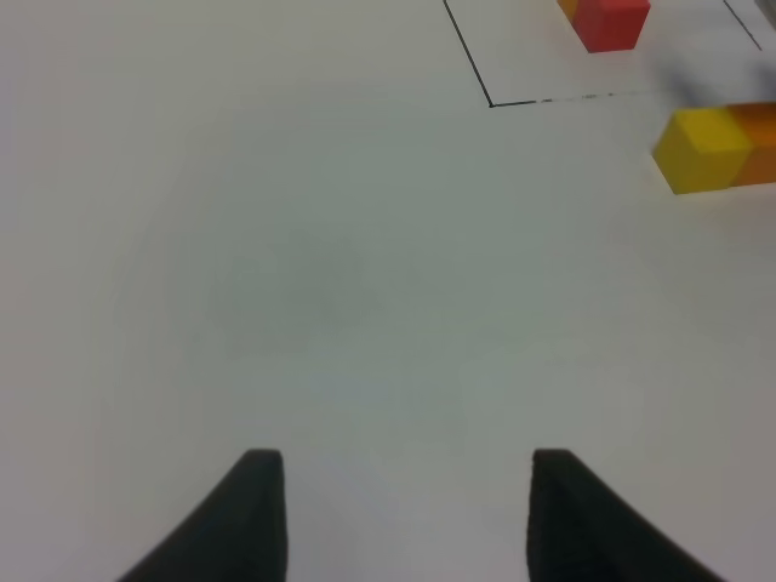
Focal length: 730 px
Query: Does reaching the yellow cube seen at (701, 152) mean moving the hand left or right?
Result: right
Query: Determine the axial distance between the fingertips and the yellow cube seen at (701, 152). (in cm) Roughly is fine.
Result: roughly 37 centimetres
